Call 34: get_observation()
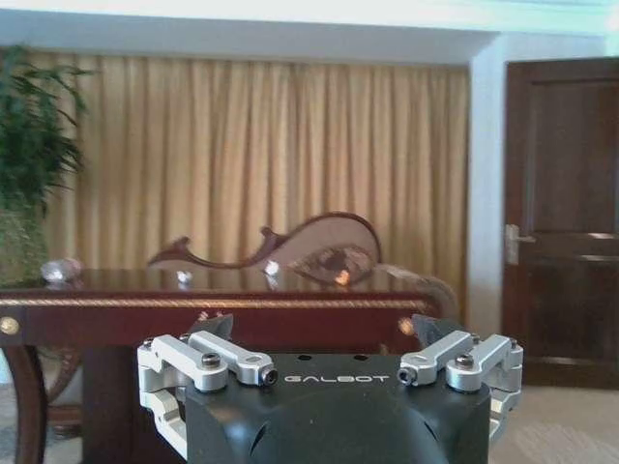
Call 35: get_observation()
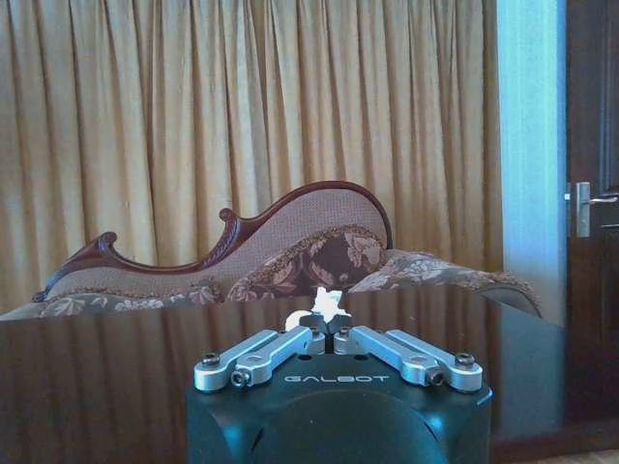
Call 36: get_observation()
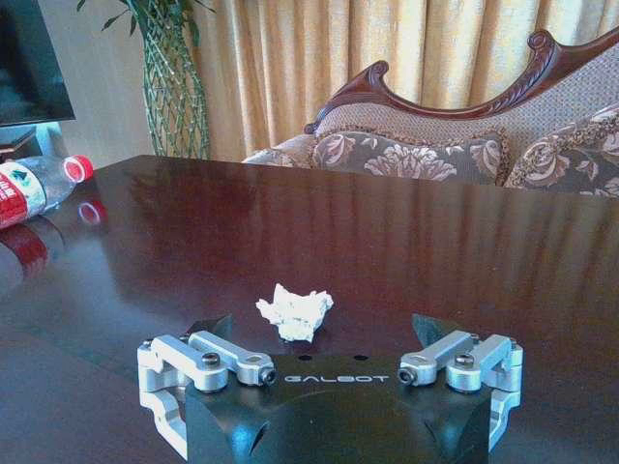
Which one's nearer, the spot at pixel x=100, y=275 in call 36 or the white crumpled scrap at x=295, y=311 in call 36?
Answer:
The white crumpled scrap at x=295, y=311 in call 36.
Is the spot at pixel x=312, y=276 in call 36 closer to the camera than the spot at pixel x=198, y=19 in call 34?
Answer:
Yes.
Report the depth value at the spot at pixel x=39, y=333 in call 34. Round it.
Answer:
1.0 m.
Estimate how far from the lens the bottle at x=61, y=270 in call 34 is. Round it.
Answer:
1.1 m.
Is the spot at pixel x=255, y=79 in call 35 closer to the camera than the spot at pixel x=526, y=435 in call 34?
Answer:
No.
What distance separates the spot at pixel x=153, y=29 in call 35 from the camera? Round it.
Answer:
2.2 m.
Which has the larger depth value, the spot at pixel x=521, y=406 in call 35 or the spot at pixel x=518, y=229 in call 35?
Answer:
The spot at pixel x=518, y=229 in call 35.
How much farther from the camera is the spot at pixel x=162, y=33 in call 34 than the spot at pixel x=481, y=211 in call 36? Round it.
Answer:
2.2 m.
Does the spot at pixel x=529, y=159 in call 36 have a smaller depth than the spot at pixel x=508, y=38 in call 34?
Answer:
Yes.
